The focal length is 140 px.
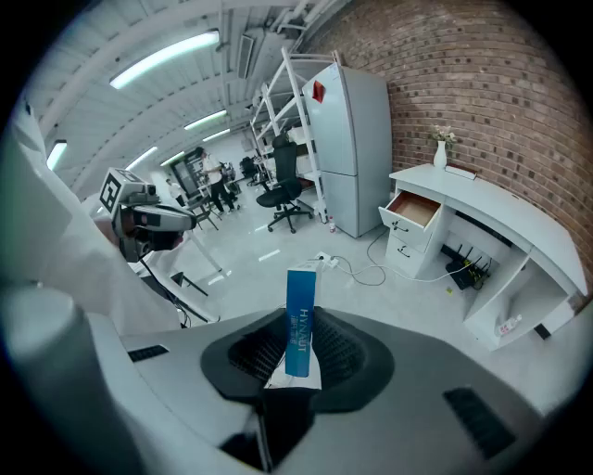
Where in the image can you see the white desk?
(482, 199)

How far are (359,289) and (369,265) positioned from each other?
0.286 metres

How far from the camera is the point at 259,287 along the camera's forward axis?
1410 mm

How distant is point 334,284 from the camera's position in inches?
48.17

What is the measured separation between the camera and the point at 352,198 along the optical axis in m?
1.281

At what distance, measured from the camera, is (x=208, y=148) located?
4.875 metres

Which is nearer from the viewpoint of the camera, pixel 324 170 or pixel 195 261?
pixel 324 170

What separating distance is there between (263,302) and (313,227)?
3.958 feet

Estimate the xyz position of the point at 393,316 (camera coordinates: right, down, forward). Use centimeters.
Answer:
(70.7, 56.4, 86.6)

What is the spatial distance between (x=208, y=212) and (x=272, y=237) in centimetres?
186.5

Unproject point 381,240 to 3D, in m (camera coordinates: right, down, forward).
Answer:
(0.939, -0.011, 1.474)

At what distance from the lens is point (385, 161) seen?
1.188 meters

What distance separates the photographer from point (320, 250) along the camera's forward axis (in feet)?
5.264

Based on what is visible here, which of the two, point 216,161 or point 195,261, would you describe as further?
point 216,161

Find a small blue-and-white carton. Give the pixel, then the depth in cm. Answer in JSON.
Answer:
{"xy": [298, 320], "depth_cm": 10.0}

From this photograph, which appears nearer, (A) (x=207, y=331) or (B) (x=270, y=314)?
(A) (x=207, y=331)

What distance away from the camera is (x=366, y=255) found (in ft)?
4.516

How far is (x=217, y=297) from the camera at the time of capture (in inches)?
55.91

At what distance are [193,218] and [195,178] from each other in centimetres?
767.5
